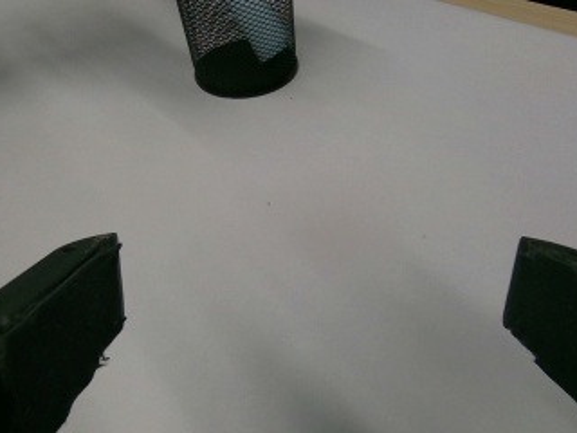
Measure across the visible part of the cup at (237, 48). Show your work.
True size: about 7.8 cm
Endpoints: (188, 48), (294, 48)
Size in the image = 294 - 188 = 106 px
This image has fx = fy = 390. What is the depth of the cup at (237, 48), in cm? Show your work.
Distance = focal length * true size / size in the image = 390 * 7.8 / 106 = 28.7 cm
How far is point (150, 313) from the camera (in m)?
0.185
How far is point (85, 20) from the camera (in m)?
0.417
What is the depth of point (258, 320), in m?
0.176
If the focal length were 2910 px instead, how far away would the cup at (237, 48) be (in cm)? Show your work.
Distance = focal length * true size / size in the image = 2910 * 7.8 / 106 = 214.1 cm
